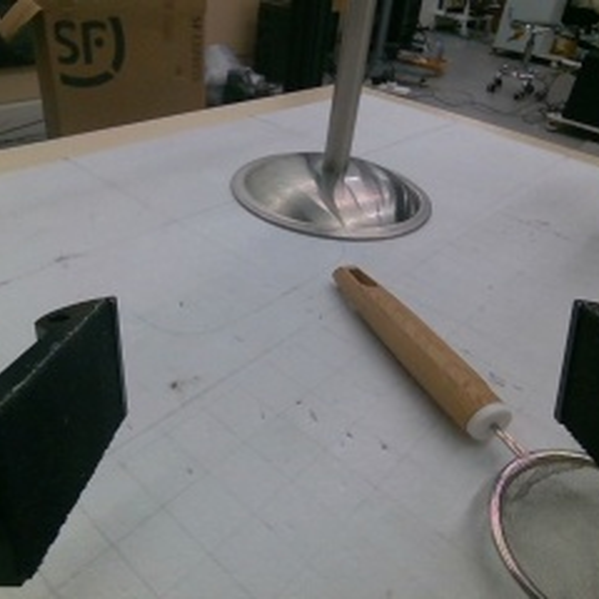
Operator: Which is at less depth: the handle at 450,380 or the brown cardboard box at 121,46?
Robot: handle
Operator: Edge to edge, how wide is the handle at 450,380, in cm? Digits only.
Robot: 1.9
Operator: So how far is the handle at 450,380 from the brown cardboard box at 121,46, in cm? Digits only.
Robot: 182.6
